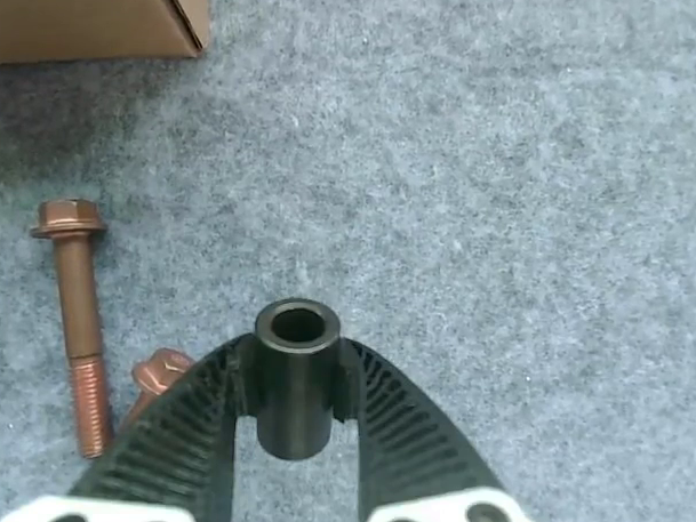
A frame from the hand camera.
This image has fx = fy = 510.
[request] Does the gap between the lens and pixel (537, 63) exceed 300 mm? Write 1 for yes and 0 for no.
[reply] 0
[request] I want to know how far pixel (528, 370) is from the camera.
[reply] about 152 mm
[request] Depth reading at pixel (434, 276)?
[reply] about 155 mm
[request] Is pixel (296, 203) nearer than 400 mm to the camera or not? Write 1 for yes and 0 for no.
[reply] 1
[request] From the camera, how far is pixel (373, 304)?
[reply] about 155 mm
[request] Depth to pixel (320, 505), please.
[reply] about 151 mm
